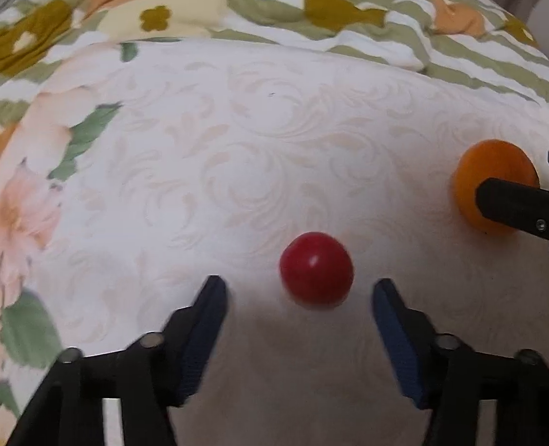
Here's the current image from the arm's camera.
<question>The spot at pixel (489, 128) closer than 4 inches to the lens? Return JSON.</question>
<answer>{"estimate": false}</answer>
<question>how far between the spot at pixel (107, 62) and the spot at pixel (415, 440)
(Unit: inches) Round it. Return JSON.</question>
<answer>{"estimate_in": 13}</answer>
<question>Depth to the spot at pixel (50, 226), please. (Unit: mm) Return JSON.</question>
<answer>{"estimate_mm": 148}</answer>
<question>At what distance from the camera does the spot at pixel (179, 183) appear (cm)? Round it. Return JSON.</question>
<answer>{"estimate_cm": 16}</answer>
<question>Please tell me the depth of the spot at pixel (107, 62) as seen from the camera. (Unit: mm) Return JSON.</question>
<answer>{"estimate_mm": 199}</answer>
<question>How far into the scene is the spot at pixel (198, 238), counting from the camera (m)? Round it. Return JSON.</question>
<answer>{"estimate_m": 0.15}</answer>
